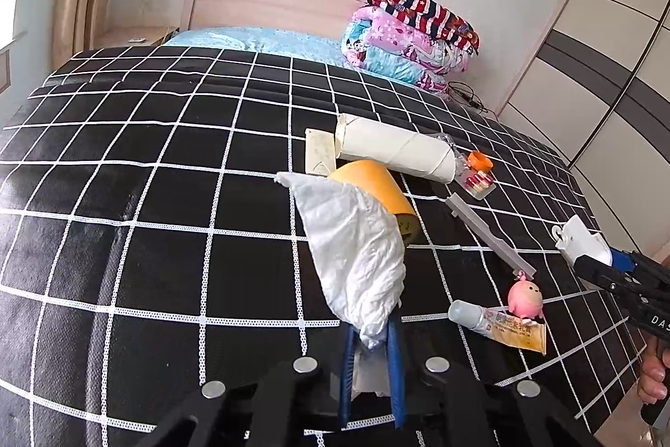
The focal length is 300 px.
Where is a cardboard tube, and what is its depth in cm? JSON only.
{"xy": [370, 175], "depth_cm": 15.2}
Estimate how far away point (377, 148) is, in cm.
21.7
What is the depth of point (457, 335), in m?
0.164
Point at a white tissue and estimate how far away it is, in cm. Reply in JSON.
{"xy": [354, 238], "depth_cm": 9.7}
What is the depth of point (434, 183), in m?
0.262
